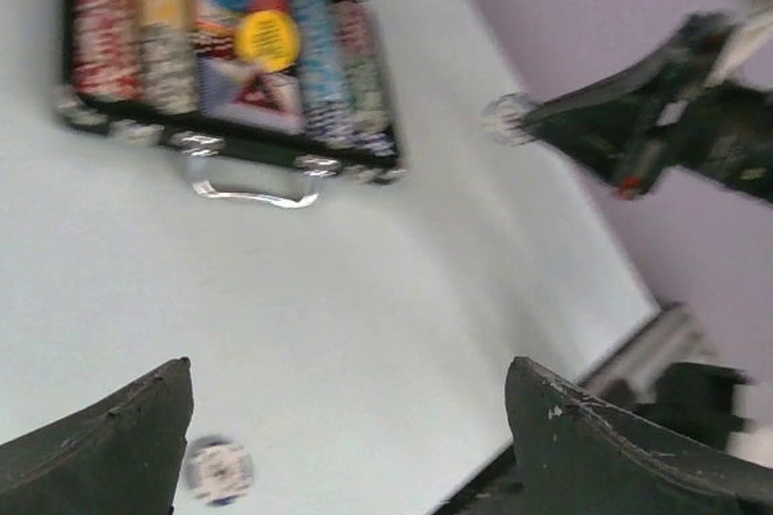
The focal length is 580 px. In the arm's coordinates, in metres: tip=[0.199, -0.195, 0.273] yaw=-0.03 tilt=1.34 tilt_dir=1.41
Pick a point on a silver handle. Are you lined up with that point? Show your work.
Silver handle: at (200, 146)
Going straight down, the gripper lands at: (132, 487)
Gap right in the image ≈ 0.006 m
Gap up in the image ≈ 0.246 m
Image right, in the arm's axes = (cos(yaw), sin(yaw)) = (cos(-0.03), sin(-0.03)) = (1.000, -0.030)
Image up, in the arm's axes = (-sin(yaw), cos(yaw)) = (0.030, 1.000)
Move = gap right × image right + gap up × image up = 0.006 × (1.000, -0.030) + 0.246 × (0.030, 1.000) = (0.013, 0.246) m
Target = tip + move = (0.199, -0.195) + (0.013, 0.246) = (0.212, 0.051) m
Distance to move = √(0.013² + 0.246²) = 0.246 m
Lined up (within 0.02 m)? 0.246 ≥ 0.02, so no
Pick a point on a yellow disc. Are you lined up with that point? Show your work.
Yellow disc: at (267, 42)
Going straight down, the gripper lands at: (132, 487)
Gap right in the image ≈ 0.046 m
Gap up in the image ≈ 0.367 m
Image right, in the arm's axes = (cos(yaw), sin(yaw)) = (cos(-0.03), sin(-0.03)) = (1.000, -0.030)
Image up, in the arm's axes = (-sin(yaw), cos(yaw)) = (0.030, 1.000)
Move = gap right × image right + gap up × image up = 0.046 × (1.000, -0.030) + 0.367 × (0.030, 1.000) = (0.057, 0.366) m
Target = tip + move = (0.199, -0.195) + (0.057, 0.366) = (0.256, 0.171) m
Distance to move = √(0.057² + 0.366²) = 0.370 m
Lined up (within 0.02 m)? 0.370 ≥ 0.02, so no
